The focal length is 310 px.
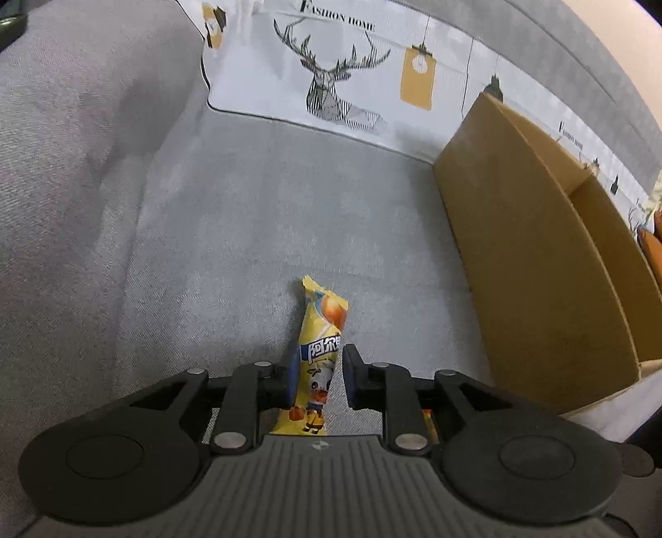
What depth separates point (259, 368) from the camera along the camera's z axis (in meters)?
0.099

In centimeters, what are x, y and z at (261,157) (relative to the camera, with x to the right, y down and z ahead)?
(-6.2, -12.1, 28.9)

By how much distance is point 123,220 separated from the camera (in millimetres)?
161

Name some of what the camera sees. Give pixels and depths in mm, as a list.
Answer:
- yellow snack bar (321,327): 150 mm
- grey cover (269,207): 257 mm

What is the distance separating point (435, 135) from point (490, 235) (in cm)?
24.7

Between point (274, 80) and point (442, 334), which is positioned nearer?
point (442, 334)

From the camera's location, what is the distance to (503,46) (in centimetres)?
40.2

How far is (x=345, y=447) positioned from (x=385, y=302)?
18.8 centimetres

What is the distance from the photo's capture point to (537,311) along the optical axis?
0.203m

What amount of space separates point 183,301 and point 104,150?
10.9cm

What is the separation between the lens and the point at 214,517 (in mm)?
38

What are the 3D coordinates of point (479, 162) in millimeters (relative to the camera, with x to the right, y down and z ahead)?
(173, -128, 292)

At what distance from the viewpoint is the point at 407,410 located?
7.3 centimetres

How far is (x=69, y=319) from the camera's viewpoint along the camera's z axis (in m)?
0.103

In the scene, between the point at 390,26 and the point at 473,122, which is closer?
the point at 473,122

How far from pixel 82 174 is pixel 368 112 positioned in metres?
0.391

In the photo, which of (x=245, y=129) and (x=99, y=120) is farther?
(x=245, y=129)

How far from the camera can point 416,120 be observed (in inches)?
16.70
